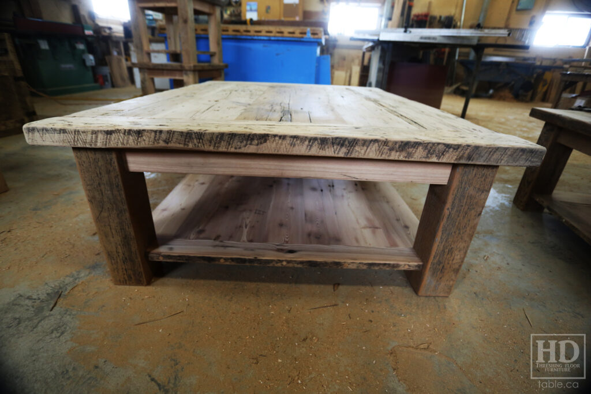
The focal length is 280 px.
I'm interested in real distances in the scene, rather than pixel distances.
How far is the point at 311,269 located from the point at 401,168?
2.01 feet

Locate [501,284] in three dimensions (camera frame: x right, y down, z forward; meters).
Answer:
(0.88, 0.38, 1.22)

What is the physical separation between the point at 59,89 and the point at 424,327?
6.90 m

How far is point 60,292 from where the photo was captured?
1063 mm

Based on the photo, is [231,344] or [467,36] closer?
[231,344]

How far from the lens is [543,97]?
8.08 m

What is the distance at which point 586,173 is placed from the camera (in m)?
2.52

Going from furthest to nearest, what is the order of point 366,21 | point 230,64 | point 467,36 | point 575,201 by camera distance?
1. point 366,21
2. point 230,64
3. point 467,36
4. point 575,201

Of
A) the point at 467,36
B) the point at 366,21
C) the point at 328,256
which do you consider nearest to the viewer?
the point at 328,256

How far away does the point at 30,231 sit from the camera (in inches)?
55.6

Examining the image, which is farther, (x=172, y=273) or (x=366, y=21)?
(x=366, y=21)

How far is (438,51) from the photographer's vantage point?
29.1 ft

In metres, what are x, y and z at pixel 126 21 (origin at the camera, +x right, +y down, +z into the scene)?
(-4.66, -4.86, 7.82)

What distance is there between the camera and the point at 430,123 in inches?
39.5

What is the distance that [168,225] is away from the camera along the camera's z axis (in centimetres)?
121

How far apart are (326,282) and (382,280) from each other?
24 centimetres

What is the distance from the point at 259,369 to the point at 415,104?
4.71 feet

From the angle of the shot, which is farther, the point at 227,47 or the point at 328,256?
the point at 227,47

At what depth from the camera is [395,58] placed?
13.5 feet

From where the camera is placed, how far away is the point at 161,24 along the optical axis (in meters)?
4.21

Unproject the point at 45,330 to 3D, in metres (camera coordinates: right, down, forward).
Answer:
(-0.80, 0.43, 0.91)

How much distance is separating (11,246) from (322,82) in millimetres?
4298

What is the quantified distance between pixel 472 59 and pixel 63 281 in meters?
9.34
